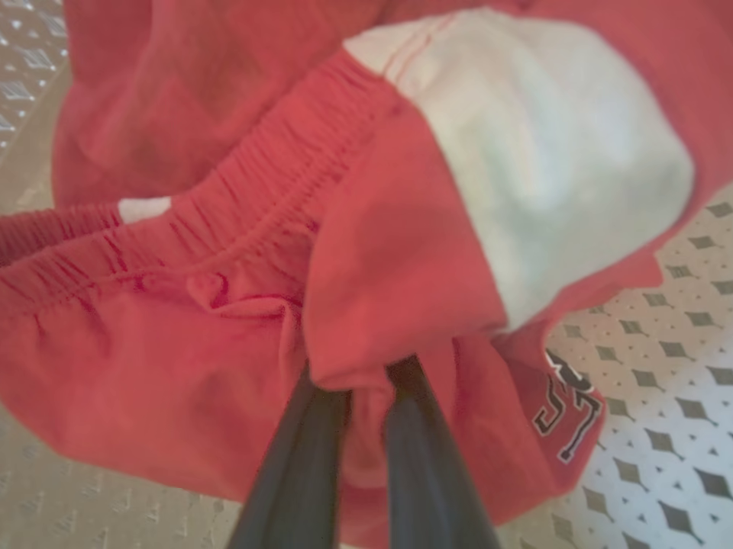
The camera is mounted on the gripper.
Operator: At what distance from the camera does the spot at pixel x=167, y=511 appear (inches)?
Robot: 6.5 in.
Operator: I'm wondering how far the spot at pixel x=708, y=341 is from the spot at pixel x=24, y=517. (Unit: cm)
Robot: The distance is about 23.4 cm.
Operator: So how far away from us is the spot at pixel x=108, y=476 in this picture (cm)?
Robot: Close to 15.9 cm.
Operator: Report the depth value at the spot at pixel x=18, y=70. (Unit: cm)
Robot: Maybe 9.9 cm.
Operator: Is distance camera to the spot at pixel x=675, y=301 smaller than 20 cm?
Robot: Yep
